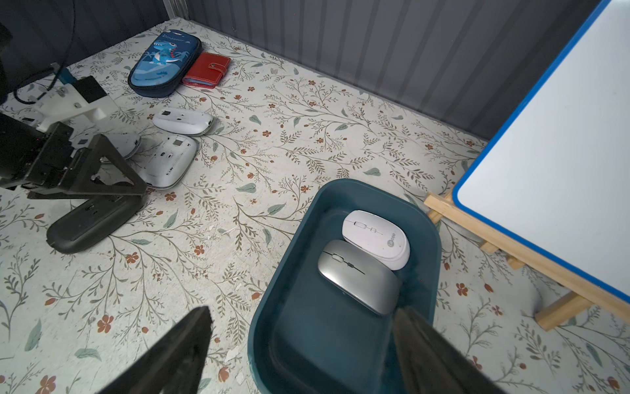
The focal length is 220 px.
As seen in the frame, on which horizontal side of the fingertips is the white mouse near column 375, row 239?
right
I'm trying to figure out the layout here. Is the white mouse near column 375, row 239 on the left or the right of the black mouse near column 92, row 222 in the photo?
right
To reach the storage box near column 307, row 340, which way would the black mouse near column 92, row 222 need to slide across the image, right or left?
right
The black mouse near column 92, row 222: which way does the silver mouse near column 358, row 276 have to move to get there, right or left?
left
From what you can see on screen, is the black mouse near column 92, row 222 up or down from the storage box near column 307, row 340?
up
